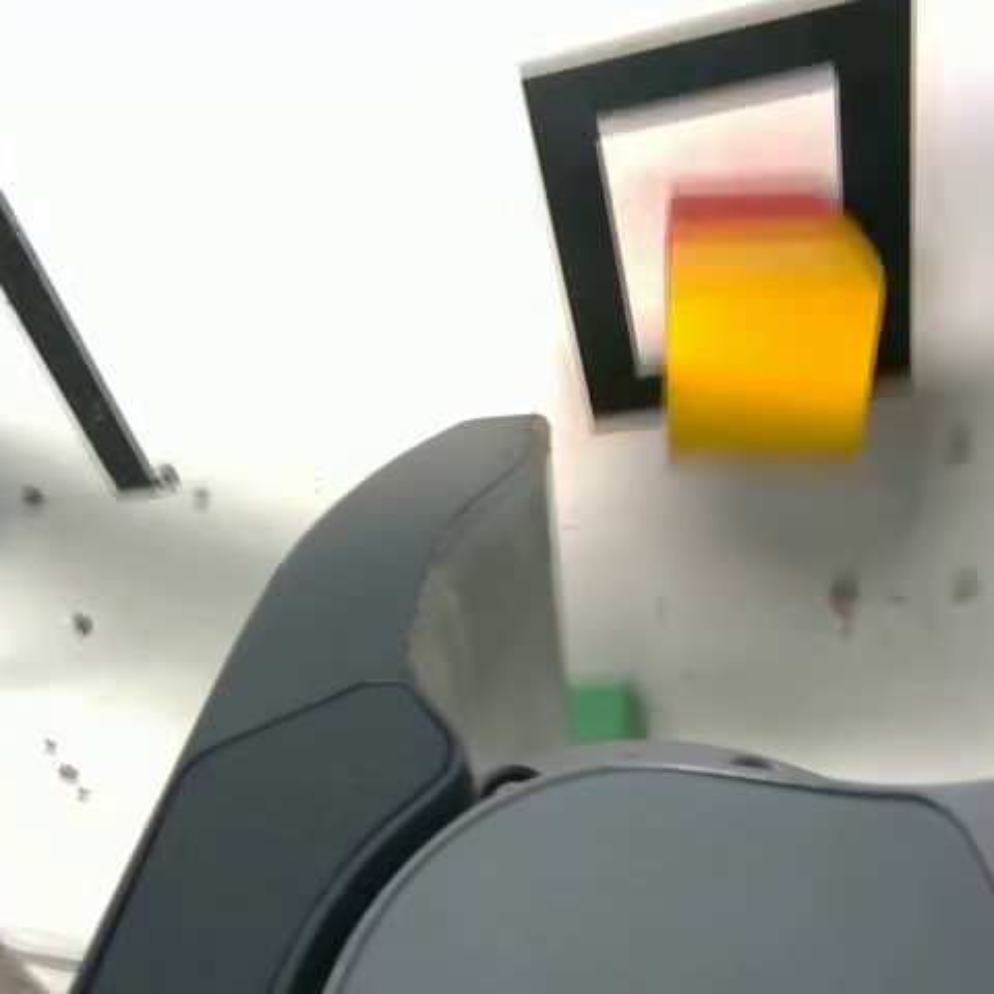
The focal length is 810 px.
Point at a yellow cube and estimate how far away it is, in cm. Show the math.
Pixel: (771, 334)
Edge pixels: (665, 323), (881, 327)
Size in pixels = √((881 - 665)² + (327 - 323)²) = 216 px
True size ≈ 4.3 cm
Depth = focal length × true size / size in pixels = 810 × 4.3 / 216 = 16.1 cm
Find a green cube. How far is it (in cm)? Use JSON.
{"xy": [601, 711], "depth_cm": 31.8}
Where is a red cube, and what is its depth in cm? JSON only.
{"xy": [750, 206], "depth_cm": 21.4}
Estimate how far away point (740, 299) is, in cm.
16.5
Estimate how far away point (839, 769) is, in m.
0.33
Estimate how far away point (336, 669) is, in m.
0.08
